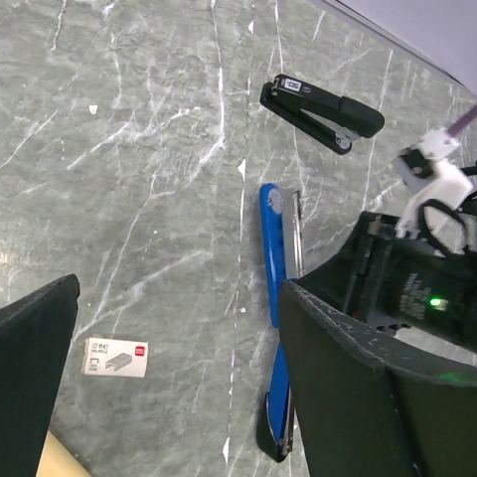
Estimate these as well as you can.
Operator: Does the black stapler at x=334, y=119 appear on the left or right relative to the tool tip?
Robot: right
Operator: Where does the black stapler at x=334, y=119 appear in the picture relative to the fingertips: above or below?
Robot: above
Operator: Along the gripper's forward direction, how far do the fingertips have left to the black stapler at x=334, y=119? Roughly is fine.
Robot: 340 millimetres
